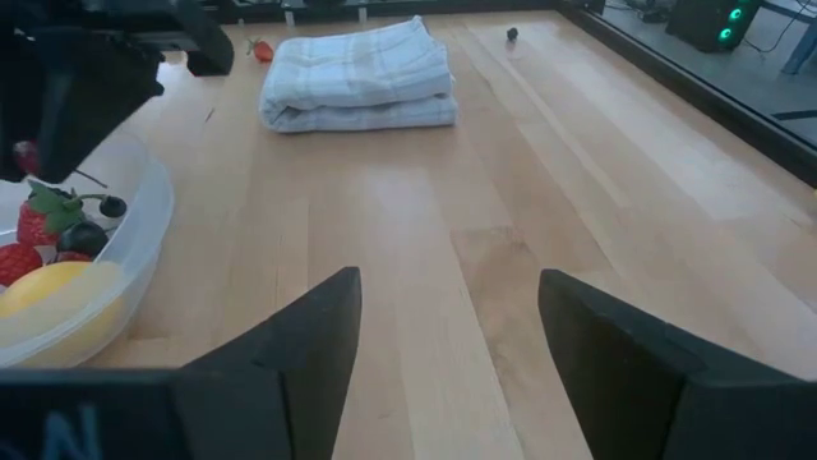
[request] In the gripper's frame of reference, is the white-and-grey checked cloth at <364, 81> up or down from the jaws' axis, and how much in millimeters? A rough figure will do. Spell it out.
[reply] up: forty-nine millimetres
[request] How big is the gap between the gripper tips and the yellow lemon at <46, 302> in millimeters? A rough figure will do. Spell it out.
[reply] one hundred seventy-seven millimetres
[request] Figure out whether the white-and-grey checked cloth lies left or right of the hand.
[reply] left
[request] Estimate the distance between the camera and the white-and-grey checked cloth. Answer in millimeters. A rough figure will do. Spell it out.
[reply] three hundred fifty-seven millimetres
[request] How far sideways must you move the gripper to be aligned with the dark berry at <83, 240> in millimeters? A rough figure will do. Spell it out.
[reply] left: one hundred ninety-five millimetres
